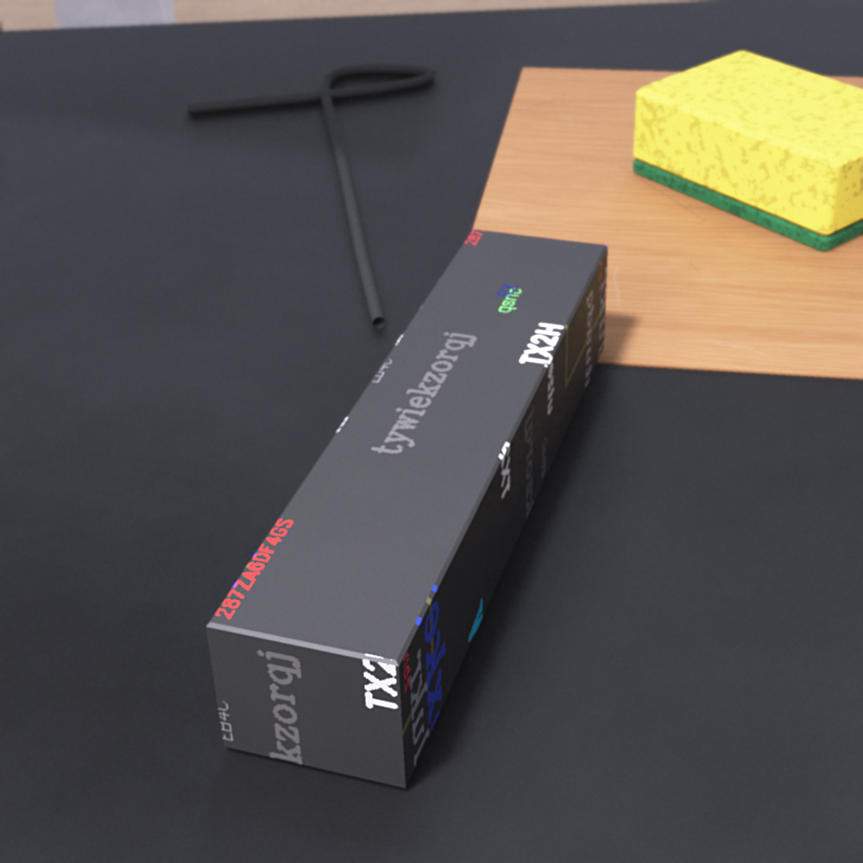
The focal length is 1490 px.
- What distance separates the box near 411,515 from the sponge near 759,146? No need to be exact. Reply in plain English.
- Estimated: 259 mm.
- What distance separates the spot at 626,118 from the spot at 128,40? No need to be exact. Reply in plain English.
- Estimated: 268 mm.
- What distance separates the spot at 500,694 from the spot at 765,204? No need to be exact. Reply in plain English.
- Estimated: 267 mm.
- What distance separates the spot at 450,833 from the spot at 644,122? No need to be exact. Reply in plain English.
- Estimated: 345 mm.
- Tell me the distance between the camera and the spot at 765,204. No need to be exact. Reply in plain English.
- Somewhere near 554 mm.
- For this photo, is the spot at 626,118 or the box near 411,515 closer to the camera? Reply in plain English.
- It's the box near 411,515.
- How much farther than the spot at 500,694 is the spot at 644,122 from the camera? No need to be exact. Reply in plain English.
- 227 mm more distance.
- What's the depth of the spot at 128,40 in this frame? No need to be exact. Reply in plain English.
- I'd estimate 757 mm.
